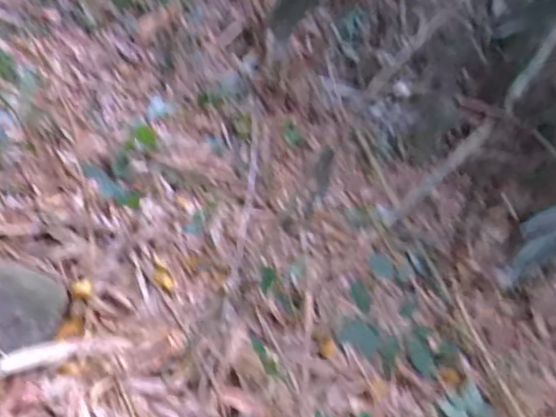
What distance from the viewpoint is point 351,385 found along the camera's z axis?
1.696m

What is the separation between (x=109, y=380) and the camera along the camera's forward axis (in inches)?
49.19

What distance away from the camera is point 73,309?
4.275 ft

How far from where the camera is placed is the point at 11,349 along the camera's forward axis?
119.2 centimetres

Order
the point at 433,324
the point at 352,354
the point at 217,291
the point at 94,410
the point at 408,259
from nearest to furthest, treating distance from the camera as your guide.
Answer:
the point at 94,410 < the point at 217,291 < the point at 352,354 < the point at 433,324 < the point at 408,259

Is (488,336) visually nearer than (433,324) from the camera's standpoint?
No

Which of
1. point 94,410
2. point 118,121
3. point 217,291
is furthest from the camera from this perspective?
point 118,121

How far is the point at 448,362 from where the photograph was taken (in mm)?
2104

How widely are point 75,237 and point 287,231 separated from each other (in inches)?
49.65

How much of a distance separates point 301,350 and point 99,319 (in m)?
0.609

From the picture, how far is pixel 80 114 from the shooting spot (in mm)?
2627

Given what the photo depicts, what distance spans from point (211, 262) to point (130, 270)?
0.389 meters

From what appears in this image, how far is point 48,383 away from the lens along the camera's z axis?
1.183 m

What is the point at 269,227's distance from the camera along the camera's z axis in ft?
8.206

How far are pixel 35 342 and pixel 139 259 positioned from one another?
0.325m

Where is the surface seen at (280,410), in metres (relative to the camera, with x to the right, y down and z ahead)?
(0.006, 0.498, 1.360)

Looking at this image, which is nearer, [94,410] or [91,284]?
[94,410]

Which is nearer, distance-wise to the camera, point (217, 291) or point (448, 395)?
point (217, 291)

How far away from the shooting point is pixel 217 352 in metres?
1.353

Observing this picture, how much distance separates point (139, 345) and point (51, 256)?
0.310 metres

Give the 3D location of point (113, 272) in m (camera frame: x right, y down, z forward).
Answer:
(-0.416, 0.161, 1.373)

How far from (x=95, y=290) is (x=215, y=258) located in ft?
1.662

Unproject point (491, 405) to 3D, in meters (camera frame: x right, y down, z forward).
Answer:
(0.726, 0.671, 1.928)
